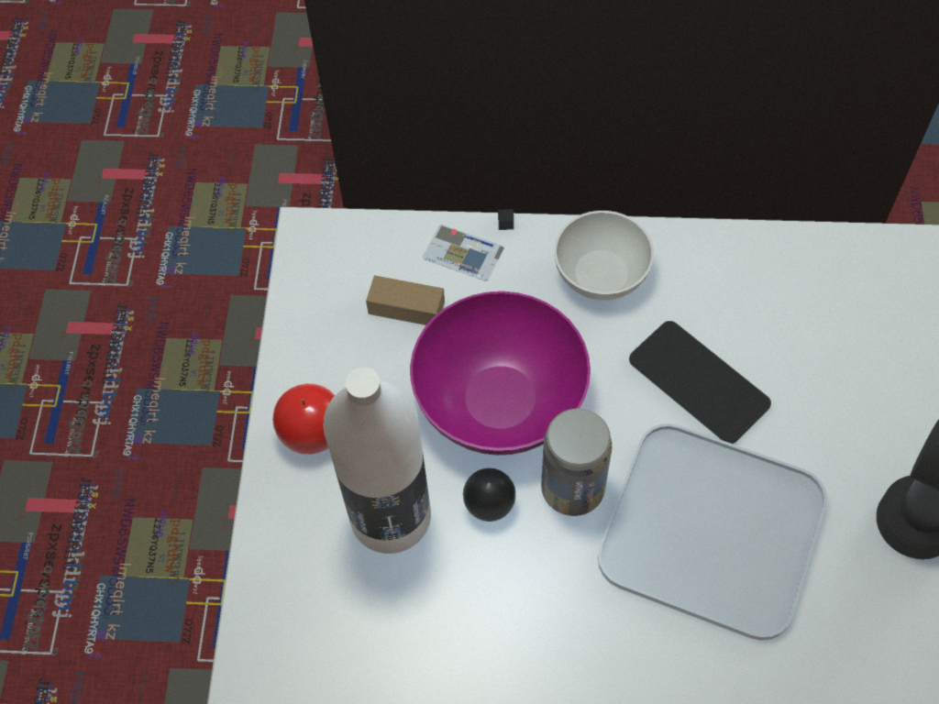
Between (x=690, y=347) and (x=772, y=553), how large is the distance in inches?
10.03

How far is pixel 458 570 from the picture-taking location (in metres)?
1.382

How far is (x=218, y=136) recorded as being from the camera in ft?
8.380

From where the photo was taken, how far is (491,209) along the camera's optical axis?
86.71 inches

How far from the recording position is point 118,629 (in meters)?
2.081

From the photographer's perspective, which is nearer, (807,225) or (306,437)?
(306,437)

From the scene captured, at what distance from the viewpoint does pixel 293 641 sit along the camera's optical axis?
4.430 feet

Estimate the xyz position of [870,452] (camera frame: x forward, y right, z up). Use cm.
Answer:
(143.6, 44.0, -11.0)

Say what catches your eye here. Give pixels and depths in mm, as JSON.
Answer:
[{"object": "bottle", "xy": [379, 462], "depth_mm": 1189}, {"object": "bowl", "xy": [499, 371], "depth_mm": 1491}]

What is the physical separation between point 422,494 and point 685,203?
1.009m

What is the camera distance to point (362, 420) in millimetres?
1162

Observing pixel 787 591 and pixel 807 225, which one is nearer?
pixel 787 591

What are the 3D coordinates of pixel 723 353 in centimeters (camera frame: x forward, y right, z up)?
(150.0, 29.2, -0.2)

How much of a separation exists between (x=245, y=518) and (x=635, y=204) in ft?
3.306

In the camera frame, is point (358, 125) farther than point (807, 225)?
Yes

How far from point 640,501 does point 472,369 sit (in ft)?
0.797

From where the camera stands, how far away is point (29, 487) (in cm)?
220.4

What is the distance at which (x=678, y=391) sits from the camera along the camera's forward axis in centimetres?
146.8
